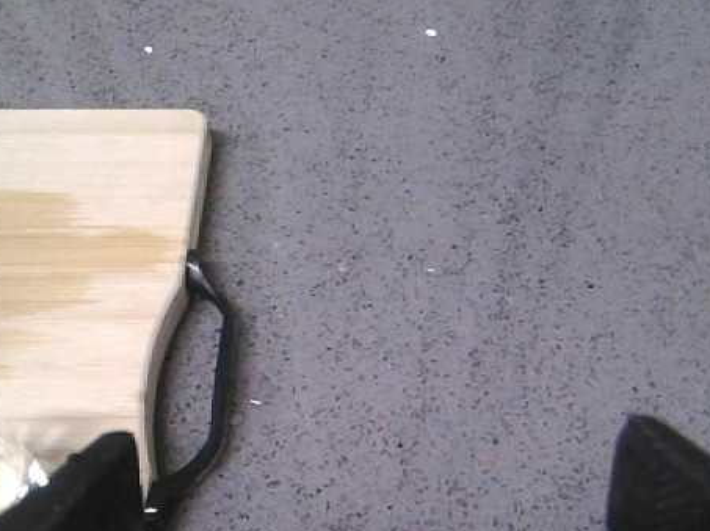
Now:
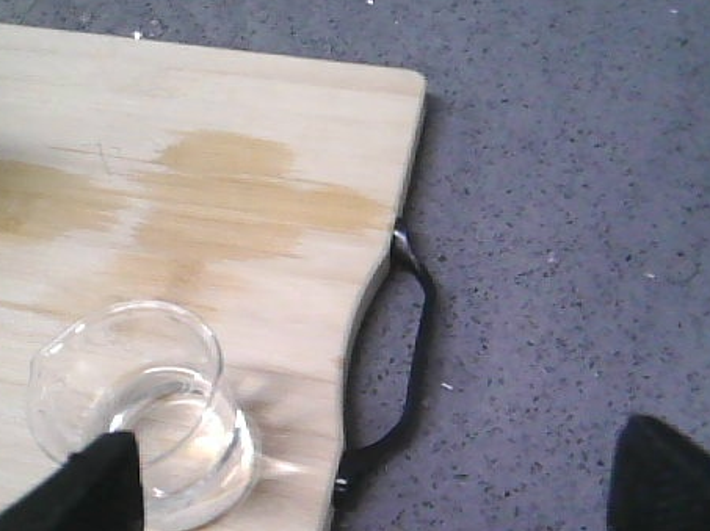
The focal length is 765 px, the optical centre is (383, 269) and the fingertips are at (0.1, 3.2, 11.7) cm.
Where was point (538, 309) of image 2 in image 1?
[334, 316]
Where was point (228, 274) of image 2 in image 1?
[19, 330]
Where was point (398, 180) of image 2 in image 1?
[186, 215]
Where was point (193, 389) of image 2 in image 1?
out of view
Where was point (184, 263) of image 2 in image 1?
out of view
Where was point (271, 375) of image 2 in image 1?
[71, 420]
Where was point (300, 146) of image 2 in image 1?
[84, 194]
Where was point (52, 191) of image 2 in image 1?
out of view
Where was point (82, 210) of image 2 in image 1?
out of view
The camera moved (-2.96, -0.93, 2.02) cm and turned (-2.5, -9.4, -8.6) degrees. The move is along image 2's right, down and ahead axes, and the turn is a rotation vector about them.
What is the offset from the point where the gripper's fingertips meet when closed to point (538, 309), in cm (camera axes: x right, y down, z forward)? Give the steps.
Match in image 1: (334, 316)
Lens distortion: small
Without the rotation = (334, 316) rotated by (2.5, 9.4, 8.6) degrees = (455, 284)
Disparity in x = 455 - 538 = -83 px
Pixels from centre = 455 - 383 = 72 px
Depth = (focal length * move right - pixels from centre * move ahead) / disparity = (765 * (-2.96) - 72 * 2.02) / (-83) = (-2264.4 - 145.44) / (-83) = -2409.84 / (-83) = 29.0 cm
Right of the camera = (x - centre x) * depth / focal length = (538 - 383) * 29.0 / 765 = 5.9 cm
Down from the camera = (y - centre y) * depth / focal length = (309 - 269) * 29.0 / 765 = 1.5 cm
Offset = (right, down, depth) - fingertips = (5.9, 1.5, 29.0) - (0.1, 3.2, 11.7) = (5.8, -1.7, 17.3) cm
Between the fingers? no
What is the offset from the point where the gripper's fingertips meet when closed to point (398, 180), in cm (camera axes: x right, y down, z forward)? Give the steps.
Match in image 1: (186, 215)
Lens distortion: small
Without the rotation = (186, 215) rotated by (2.5, 9.4, 8.6) degrees = (327, 164)
Disparity in x = 327 - 398 = -71 px
Pixels from centre = 327 - 383 = -56 px
Depth = (focal length * move right - pixels from centre * move ahead) / disparity = (765 * (-2.96) - (-56) * 2.02) / (-71) = (-2264.4 - (-113.12)) / (-71) = -2151.28 / (-71) = 30.3 cm
Right of the camera = (x - centre x) * depth / focal length = (398 - 383) * 30.3 / 765 = 0.6 cm
Down from the camera = (y - centre y) * depth / focal length = (180 - 269) * 30.3 / 765 = -3.5 cm
Offset = (right, down, depth) - fingertips = (0.6, -3.5, 30.3) - (0.1, 3.2, 11.7) = (0.5, -6.7, 18.6) cm
Between the fingers? no
